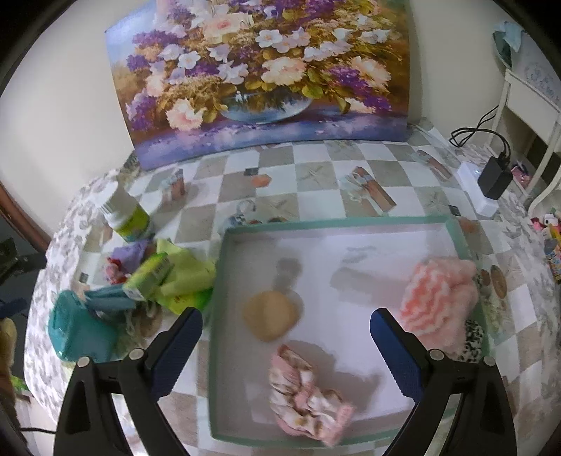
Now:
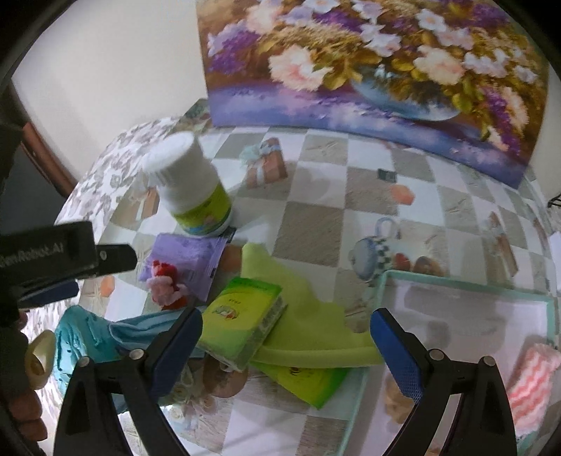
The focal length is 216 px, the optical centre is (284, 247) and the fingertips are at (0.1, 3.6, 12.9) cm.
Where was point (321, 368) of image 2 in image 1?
[189, 293]
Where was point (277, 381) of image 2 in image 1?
[170, 309]
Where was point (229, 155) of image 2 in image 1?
[153, 189]
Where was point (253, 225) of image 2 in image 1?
[164, 228]
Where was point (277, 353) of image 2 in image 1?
[164, 288]
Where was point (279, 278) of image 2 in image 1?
[173, 253]
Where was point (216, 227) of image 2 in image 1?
[142, 234]
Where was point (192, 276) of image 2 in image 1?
[129, 264]
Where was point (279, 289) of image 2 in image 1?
[166, 254]
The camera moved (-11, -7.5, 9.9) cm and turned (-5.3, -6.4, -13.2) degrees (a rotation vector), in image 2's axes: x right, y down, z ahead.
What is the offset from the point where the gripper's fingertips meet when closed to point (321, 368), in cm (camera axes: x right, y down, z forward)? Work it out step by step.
Same point in image 1: (189, 293)
Lens distortion: too large to triangulate
Estimated depth ≈ 13.3 cm
Right of the camera ≈ 2.6 cm
Down from the camera ≈ 8.5 cm
Offset = (right, down, depth) − fingertips = (2.6, 8.5, 13.3) − (0.1, 3.6, 12.9) = (2.5, 4.9, 0.4) cm
If I closed now, would that point be between the fingertips? no
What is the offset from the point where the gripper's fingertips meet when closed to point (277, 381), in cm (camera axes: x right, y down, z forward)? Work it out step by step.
Same point in image 1: (170, 309)
Lens distortion: too large to triangulate
Estimated depth ≈ 13.3 cm
Right of the camera ≈ -0.4 cm
Down from the camera ≈ 9.6 cm
Offset = (right, down, depth) − fingertips = (-0.4, 9.6, 13.3) − (0.1, 3.6, 12.9) = (-0.5, 6.0, 0.4) cm
If I closed now, would that point be between the fingertips? no
